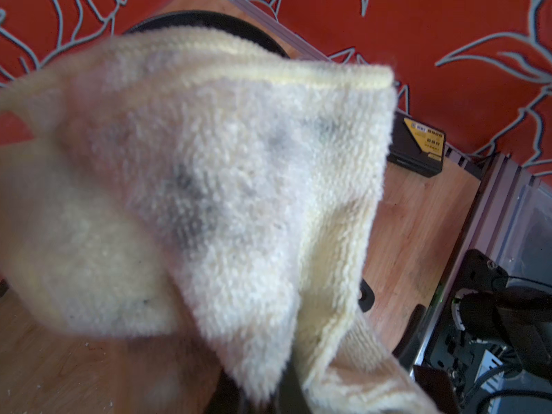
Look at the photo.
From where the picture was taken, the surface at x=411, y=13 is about 0.418 meters away.
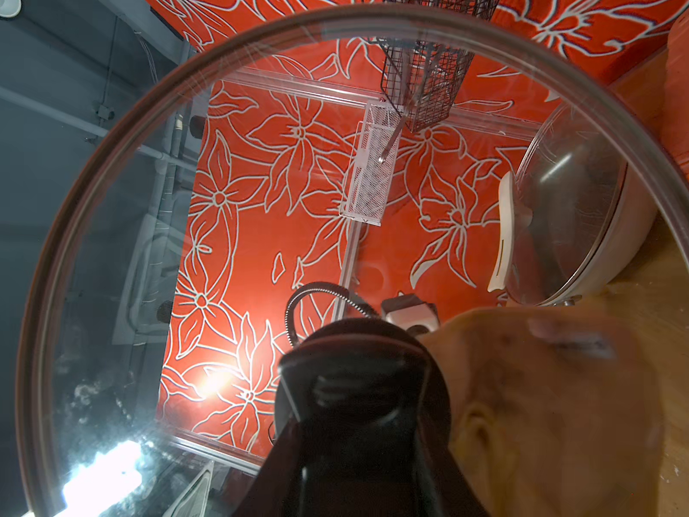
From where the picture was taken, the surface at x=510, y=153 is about 0.746 meters away.
